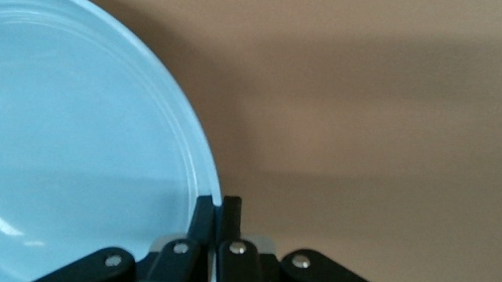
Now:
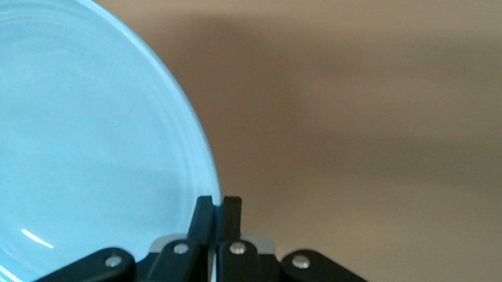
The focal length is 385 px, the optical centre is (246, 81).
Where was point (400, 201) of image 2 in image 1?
[253, 223]
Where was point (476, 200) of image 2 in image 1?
[370, 214]
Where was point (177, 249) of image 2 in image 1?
on the gripper
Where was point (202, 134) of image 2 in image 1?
moved
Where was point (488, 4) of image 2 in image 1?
out of view
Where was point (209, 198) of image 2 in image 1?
on the gripper
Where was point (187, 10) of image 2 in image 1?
out of view
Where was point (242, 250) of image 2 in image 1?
on the gripper
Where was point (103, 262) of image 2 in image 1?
on the gripper
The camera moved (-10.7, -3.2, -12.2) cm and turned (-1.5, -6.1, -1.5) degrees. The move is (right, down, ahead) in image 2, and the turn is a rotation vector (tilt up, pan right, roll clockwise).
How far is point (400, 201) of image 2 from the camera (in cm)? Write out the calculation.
Match in image 1: (253, 223)
Lens distortion: small
Without the rotation = (253, 223) rotated by (1.5, 6.1, 1.5) degrees = (290, 213)
Shift in x = 290 - 400 = -110 px
Pixels from centre = 290 - 246 = 44 px
Depth = (focal length * move right - pixels from centre * move ahead) / shift = (385 * (-10.7) - 44 * (-12.2)) / (-110) = (-4119.5 - (-536.8)) / (-110) = -3582.7 / (-110) = 32.6 cm
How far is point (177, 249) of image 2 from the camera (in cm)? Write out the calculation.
Match in image 1: it moves with the camera, so can't triangulate
Depth by eye: about 11.7 cm
